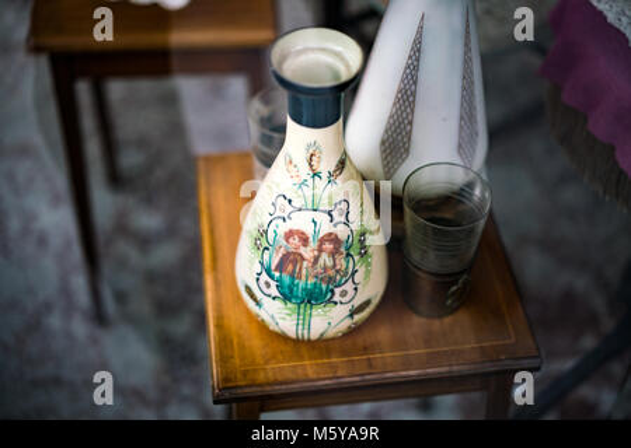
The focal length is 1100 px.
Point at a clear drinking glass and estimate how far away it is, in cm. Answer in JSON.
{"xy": [442, 234], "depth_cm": 87.7}
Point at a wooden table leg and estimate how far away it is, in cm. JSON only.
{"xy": [76, 170], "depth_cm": 128.2}
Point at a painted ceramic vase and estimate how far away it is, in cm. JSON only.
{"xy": [311, 205], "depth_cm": 83.7}
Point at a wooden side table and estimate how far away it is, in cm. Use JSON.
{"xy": [366, 347], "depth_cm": 94.0}
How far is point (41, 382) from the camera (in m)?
1.354
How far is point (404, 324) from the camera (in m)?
0.960
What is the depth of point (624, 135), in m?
0.970
